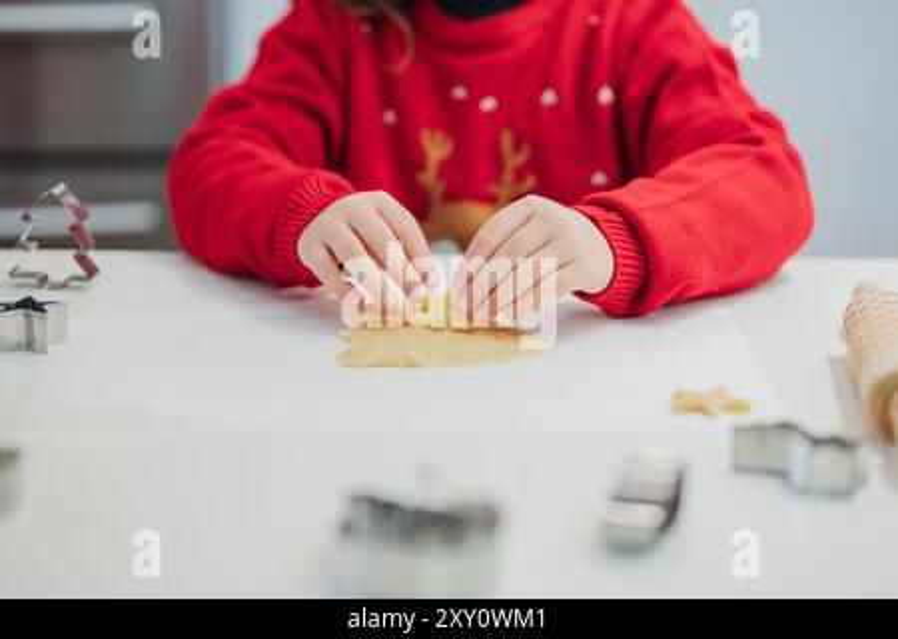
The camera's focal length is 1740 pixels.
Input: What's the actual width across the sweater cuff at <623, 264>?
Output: Somewhere near 65 millimeters.
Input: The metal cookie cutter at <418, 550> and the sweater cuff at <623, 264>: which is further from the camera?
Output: The sweater cuff lies farther out.
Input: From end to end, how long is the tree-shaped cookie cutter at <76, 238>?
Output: It's 69 millimeters long.
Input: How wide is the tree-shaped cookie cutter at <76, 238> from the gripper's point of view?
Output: Probably around 48 millimeters.
